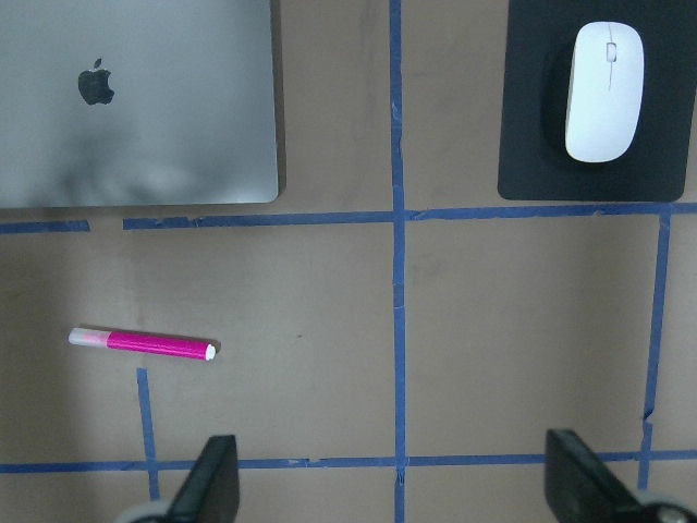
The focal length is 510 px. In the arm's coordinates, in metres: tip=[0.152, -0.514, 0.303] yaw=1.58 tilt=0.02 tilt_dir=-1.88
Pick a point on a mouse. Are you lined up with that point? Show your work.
Mouse: pixel (606, 81)
Going straight down, the gripper lands at: (370, 288)
Offset right in the image ≈ 0.196 m
Offset up in the image ≈ 0.173 m
Image right, in the arm's axes = (cos(yaw), sin(yaw)) = (cos(1.58), sin(1.58)) = (-0.009, 1.000)
Image up, in the arm's axes = (-sin(yaw), cos(yaw)) = (-1.000, -0.009)
Move = offset right × image right + offset up × image up = 0.196 × (-0.009, 1.000) + 0.173 × (-1.000, -0.009) = (-0.175, 0.194) m
New position = tip + move = (0.152, -0.514) + (-0.175, 0.194) = (-0.023, -0.320) m
Length of the move = √((-0.175)² + 0.194²) = 0.261 m
Lined up (within 0.02 m)? 0.261 ≥ 0.02, so no
